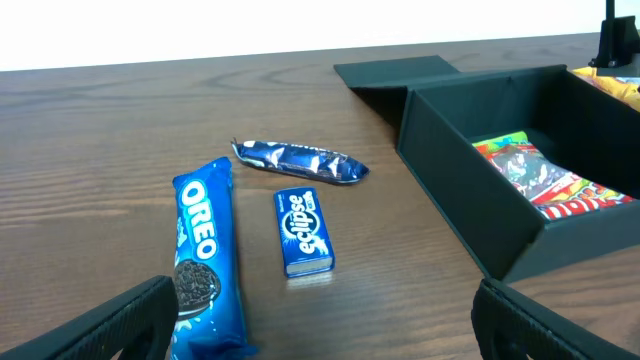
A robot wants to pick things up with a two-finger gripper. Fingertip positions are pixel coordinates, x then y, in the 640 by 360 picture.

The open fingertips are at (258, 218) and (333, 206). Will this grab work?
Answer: Yes

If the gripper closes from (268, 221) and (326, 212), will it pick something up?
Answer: Yes

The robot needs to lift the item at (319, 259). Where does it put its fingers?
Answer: [[266, 240], [335, 228]]

